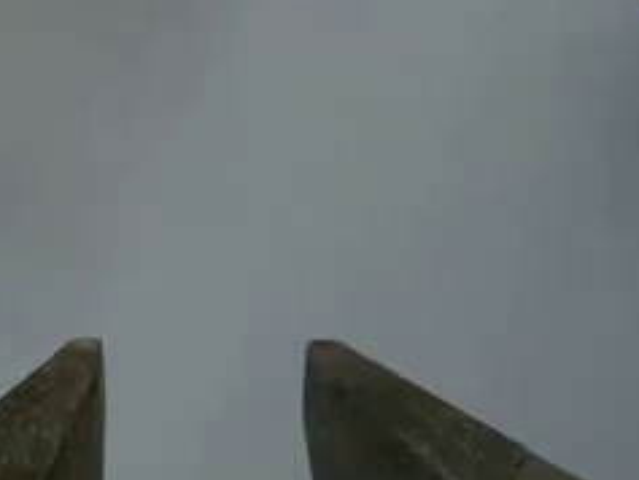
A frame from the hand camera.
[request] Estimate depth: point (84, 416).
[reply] Depth: 8.2 cm.
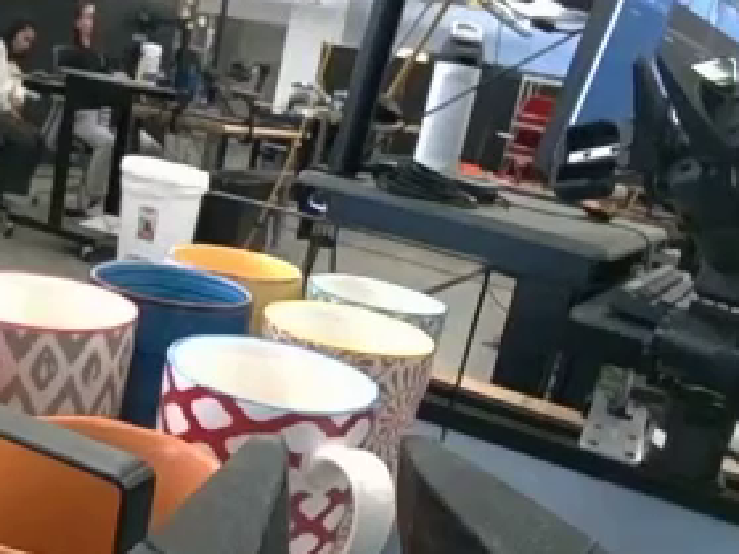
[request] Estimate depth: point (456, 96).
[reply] Depth: 146.1 cm.
